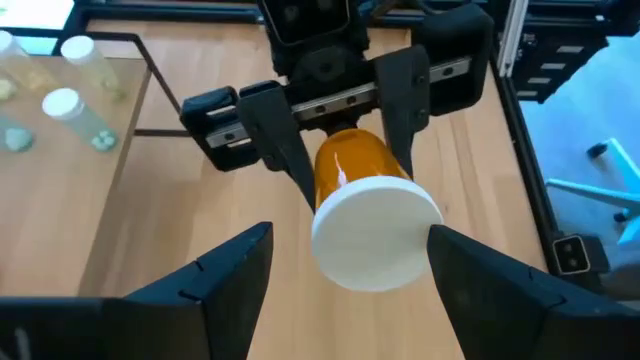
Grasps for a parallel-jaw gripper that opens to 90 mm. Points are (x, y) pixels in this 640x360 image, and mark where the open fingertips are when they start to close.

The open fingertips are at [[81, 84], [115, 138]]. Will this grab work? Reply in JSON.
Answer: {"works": false, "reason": "blocked"}

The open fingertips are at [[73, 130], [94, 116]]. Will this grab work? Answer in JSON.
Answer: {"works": false, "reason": "too_narrow"}

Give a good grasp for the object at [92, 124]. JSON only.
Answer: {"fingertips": [[59, 141], [107, 106]]}

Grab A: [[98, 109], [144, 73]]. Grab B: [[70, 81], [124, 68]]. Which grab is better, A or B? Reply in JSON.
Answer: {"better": "B", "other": "misses"}

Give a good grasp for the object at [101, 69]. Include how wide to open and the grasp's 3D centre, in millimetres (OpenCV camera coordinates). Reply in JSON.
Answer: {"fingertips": [[71, 84], [121, 58]], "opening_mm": 49, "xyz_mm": [-210, -104, 298]}

